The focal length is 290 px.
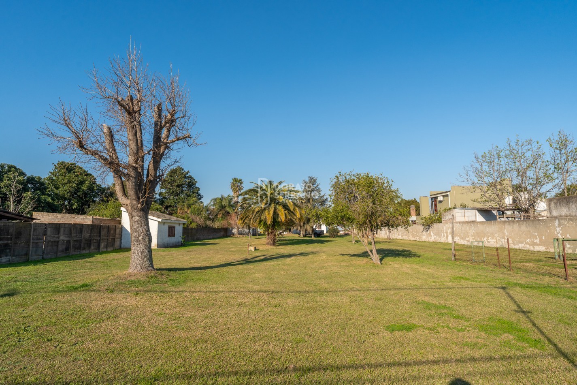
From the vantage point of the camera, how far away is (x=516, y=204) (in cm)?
2747

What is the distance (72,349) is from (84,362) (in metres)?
0.58

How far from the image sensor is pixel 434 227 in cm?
3275

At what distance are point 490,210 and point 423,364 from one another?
35.2m

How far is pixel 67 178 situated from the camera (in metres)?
39.3

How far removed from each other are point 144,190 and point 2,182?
32101mm

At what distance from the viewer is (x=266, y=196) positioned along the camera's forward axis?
1099 inches

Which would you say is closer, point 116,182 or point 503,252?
point 116,182

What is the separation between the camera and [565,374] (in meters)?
3.78

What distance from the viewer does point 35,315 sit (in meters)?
5.68

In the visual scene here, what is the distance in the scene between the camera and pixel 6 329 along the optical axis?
494 cm

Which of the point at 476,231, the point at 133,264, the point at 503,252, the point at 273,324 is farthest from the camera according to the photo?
the point at 476,231

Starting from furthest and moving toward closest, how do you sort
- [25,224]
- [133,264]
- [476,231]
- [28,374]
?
1. [476,231]
2. [25,224]
3. [133,264]
4. [28,374]

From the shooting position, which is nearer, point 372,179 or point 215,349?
point 215,349

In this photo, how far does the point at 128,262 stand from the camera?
14812 millimetres

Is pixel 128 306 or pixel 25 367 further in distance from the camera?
pixel 128 306

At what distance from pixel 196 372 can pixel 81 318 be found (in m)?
3.46

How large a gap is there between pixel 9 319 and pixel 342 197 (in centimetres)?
1297

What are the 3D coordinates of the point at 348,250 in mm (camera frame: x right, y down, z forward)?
(4668, 4494, 22609)

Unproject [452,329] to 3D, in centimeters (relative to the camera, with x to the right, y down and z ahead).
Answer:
(306, 255, 539)

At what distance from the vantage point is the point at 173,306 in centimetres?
669

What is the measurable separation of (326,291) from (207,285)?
12.1 ft

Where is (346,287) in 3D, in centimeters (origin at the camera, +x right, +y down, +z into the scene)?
(180, 294, 904)
